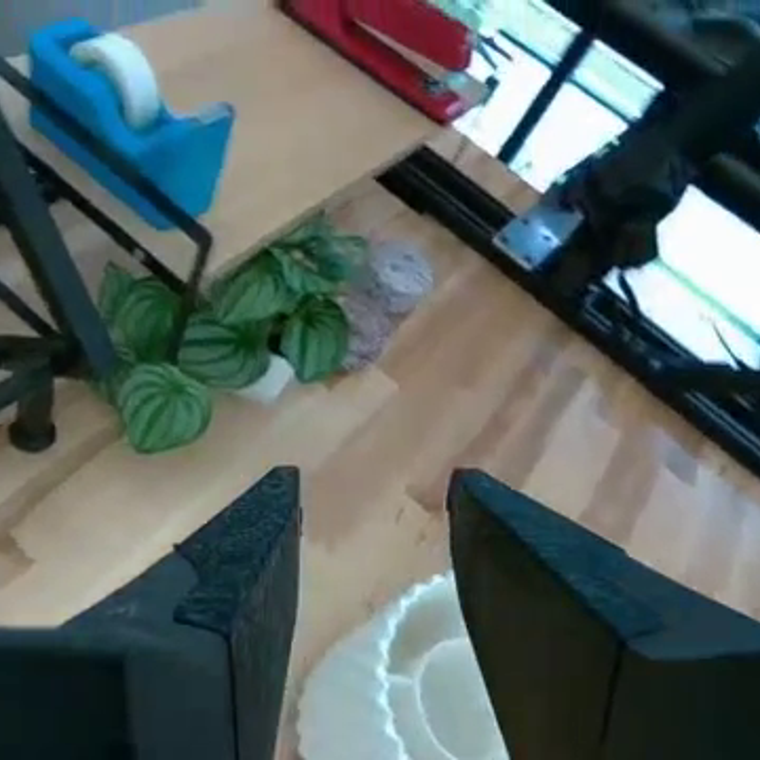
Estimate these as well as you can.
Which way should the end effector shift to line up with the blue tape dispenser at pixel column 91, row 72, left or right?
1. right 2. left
2.
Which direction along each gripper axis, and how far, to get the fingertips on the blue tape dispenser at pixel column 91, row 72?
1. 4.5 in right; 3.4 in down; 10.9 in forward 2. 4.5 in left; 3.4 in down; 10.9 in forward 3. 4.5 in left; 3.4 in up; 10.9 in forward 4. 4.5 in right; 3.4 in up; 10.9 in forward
3.
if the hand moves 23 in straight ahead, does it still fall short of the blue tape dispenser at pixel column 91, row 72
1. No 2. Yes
1.
